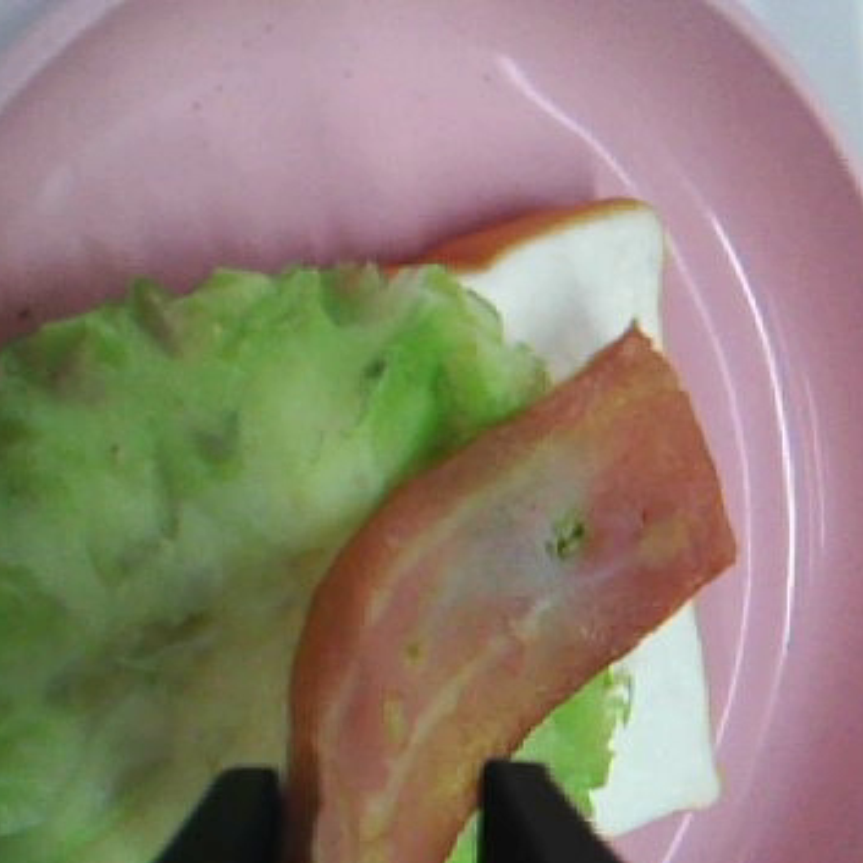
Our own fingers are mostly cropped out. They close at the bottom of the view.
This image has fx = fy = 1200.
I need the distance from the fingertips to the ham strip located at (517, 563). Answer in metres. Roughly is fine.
Something like 0.05 m.
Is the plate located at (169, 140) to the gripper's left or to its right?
Left.
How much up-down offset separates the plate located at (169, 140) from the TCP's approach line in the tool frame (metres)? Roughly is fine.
Offset is 0.06 m up.
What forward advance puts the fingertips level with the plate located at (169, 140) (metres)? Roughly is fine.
0.07 m.
